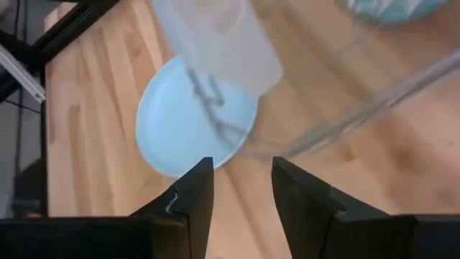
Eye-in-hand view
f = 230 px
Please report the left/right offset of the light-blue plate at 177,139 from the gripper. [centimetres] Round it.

8 left

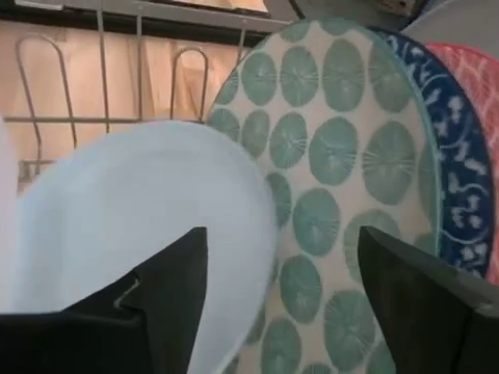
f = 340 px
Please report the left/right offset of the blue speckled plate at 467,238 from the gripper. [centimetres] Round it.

7 right

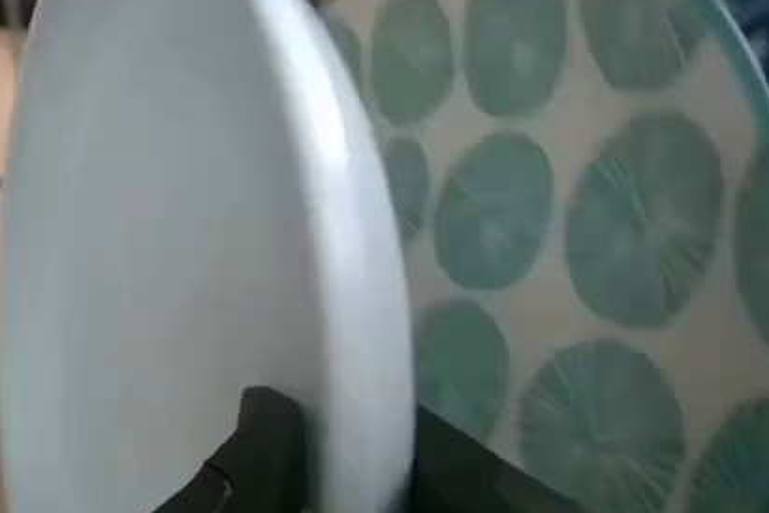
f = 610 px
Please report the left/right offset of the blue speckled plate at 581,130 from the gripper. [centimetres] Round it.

4 right

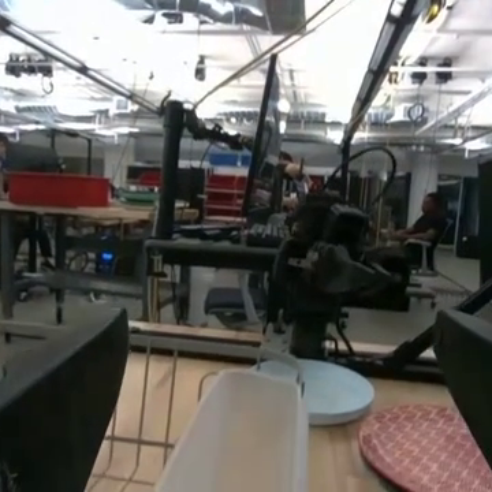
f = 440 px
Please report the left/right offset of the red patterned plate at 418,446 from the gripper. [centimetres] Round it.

18 right

